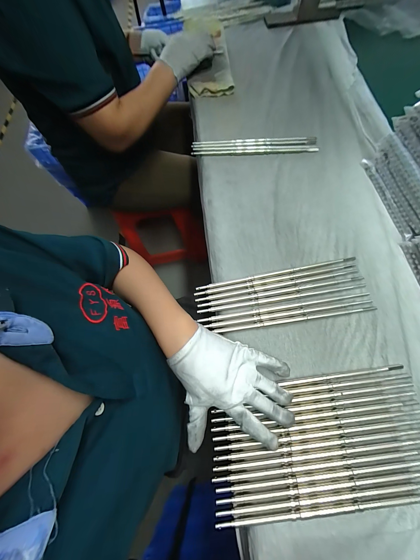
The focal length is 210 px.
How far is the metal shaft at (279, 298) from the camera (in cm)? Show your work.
Endpoints: (195, 300), (364, 287)
Physical size ≈ 26.2 cm
Apparent size = √((364 − 195)² + (300 − 287)²) = 169 px
Depth = focal length × physical size ÷ apparent size = 210 × 26.2 ÷ 169 = 32.6 cm
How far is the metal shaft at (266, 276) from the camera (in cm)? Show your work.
Endpoints: (197, 292), (355, 261)
Physical size ≈ 25.9 cm
Apparent size = √((355 − 197)² + (292 − 261)²) = 161 px
Depth = focal length × physical size ÷ apparent size = 210 × 25.9 ÷ 161 = 33.8 cm
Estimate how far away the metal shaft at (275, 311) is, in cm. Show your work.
Endpoints: (198, 321), (373, 305)
Physical size ≈ 26.5 cm
Apparent size = √((373 − 198)² + (321 − 305)²) = 176 px
Depth = focal length × physical size ÷ apparent size = 210 × 26.5 ÷ 176 = 31.6 cm
